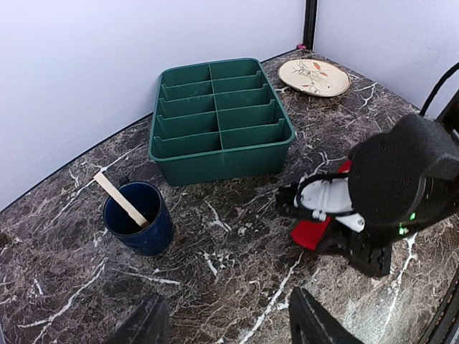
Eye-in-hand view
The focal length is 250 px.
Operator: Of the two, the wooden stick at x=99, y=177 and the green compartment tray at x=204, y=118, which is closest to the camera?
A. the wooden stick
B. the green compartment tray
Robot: A. the wooden stick
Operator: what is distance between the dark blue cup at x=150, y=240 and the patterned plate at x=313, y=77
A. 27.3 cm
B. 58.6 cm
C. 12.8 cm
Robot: B. 58.6 cm
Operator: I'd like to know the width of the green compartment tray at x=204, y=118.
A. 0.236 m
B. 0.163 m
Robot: A. 0.236 m
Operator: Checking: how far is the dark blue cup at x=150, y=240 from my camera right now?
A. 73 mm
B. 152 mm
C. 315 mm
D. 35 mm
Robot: C. 315 mm
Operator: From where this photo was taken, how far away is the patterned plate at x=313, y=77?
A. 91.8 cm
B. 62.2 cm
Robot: B. 62.2 cm
